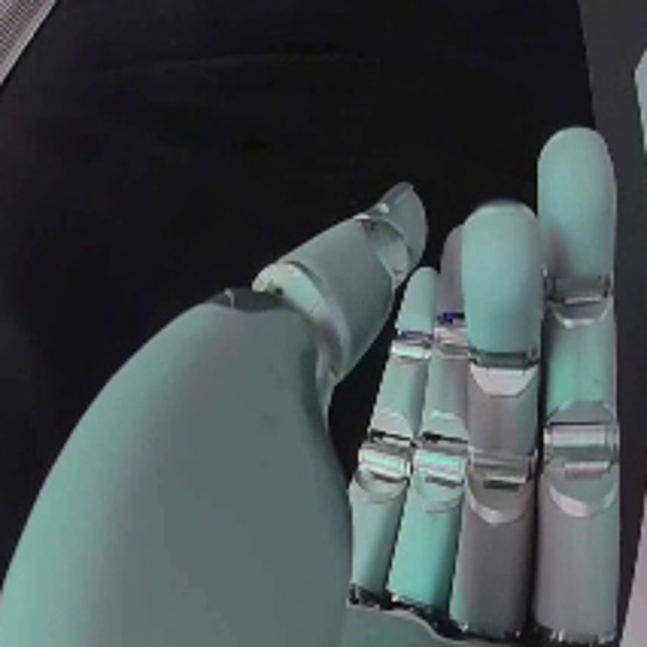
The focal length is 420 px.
Input: Order the point at (551, 95) and the point at (642, 563) by distance to the camera: which is closest?
Output: point at (642, 563)
Input: Report the depth value at the point at (86, 110). (Unit: centimetres) A rough figure will do.
Output: 96
Input: What is the direct line distance between the point at (642, 563) and the point at (129, 320) in centimetres? A rough figure will do.
Output: 78
Input: Report the depth value at the point at (129, 320). (Unit: centimetres) A rough figure will do.
Output: 72
Input: Give an estimate of the distance between the point at (390, 7) and the point at (551, 95). (Unit: centimetres) A rough figure will do.
Output: 38
Input: How far is the point at (195, 229) away from the point at (86, 110) in centimetres? A rough figure will do.
Output: 55
Input: Please verify whether the lens is less than 200 centimetres from the point at (390, 7). Write 1 for yes and 0 for no.
Output: 1
Input: At what distance from the camera does the point at (229, 241) appear in centimetres? A rough figure will do.
Output: 73
